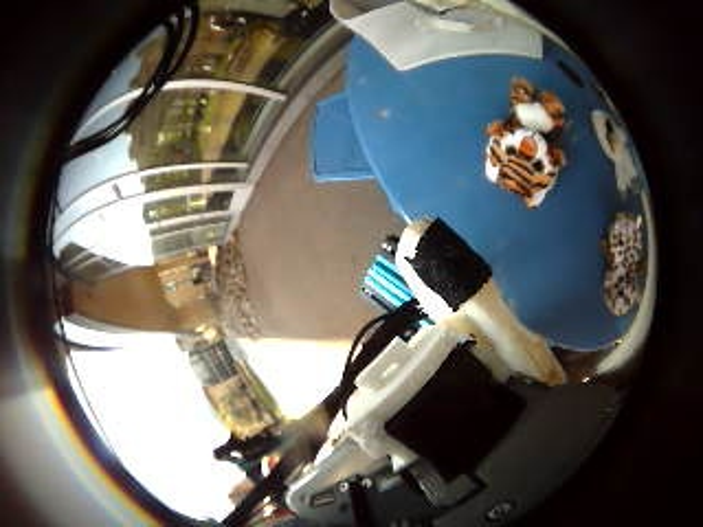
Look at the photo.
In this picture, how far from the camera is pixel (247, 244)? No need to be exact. 296 centimeters
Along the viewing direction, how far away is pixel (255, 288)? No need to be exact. 321 centimeters
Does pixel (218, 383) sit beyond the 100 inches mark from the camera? yes
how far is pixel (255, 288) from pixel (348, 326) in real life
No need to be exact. 253 centimeters
